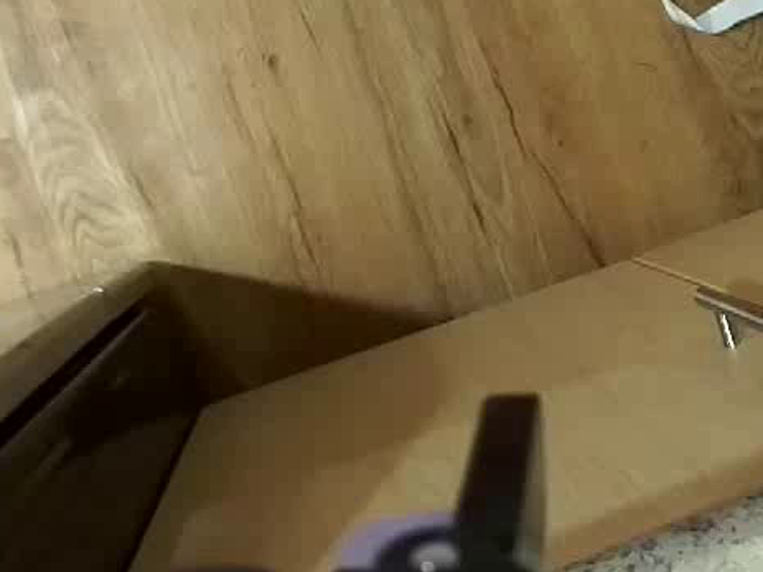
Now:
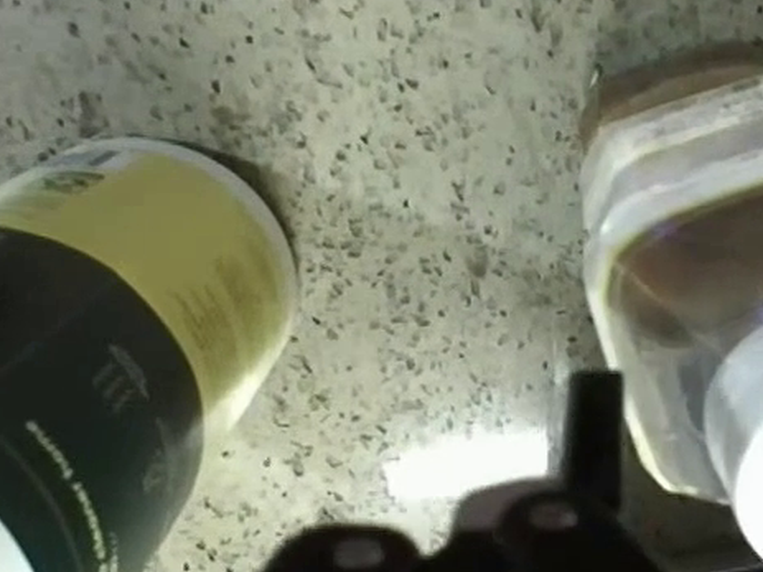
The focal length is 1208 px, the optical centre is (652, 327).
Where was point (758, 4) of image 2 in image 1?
out of view
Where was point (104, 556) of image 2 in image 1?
out of view
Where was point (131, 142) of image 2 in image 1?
out of view
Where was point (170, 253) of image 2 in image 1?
out of view
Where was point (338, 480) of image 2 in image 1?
out of view
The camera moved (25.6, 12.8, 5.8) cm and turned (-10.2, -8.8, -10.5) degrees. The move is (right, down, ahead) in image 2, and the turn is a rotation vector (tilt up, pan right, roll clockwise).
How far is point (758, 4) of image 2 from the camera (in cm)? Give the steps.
Match in image 1: out of view, so can't triangulate
Depth ≈ 34.5 cm
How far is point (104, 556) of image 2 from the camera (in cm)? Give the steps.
Match in image 1: out of view, so can't triangulate
Depth ≈ 21.1 cm
